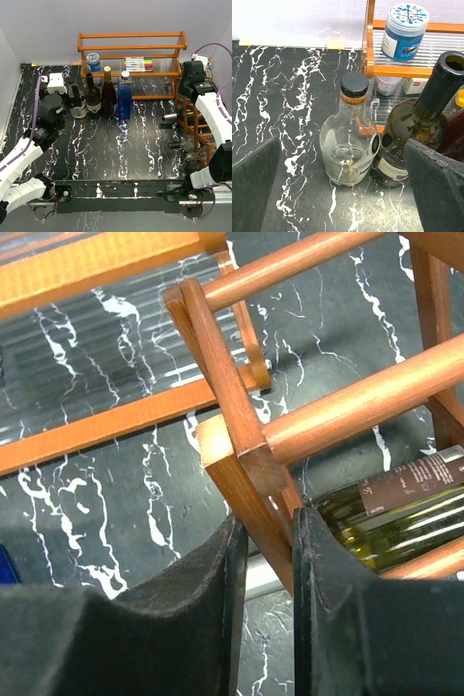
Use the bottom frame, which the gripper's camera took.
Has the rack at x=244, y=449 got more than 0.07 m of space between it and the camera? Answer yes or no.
Yes.
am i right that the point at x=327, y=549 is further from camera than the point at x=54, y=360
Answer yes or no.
No.
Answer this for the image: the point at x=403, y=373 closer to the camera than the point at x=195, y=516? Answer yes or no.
Yes.
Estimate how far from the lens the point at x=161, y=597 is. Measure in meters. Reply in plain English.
Maybe 0.073 m.
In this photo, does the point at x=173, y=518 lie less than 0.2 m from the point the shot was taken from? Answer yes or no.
No.
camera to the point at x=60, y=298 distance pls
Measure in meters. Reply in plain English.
Its depth is about 0.205 m.
